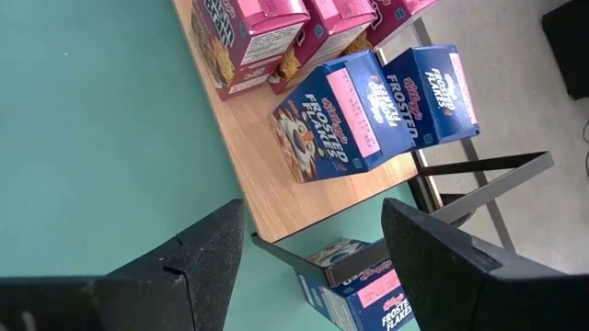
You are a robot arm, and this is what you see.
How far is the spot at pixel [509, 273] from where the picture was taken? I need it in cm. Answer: 5.7
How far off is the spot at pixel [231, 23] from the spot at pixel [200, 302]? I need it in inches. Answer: 6.7
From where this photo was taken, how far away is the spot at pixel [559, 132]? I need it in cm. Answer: 169.0
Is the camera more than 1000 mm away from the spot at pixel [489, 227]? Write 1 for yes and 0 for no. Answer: 1
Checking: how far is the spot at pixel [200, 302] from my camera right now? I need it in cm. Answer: 6.7
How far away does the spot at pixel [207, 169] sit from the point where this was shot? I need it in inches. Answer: 12.5
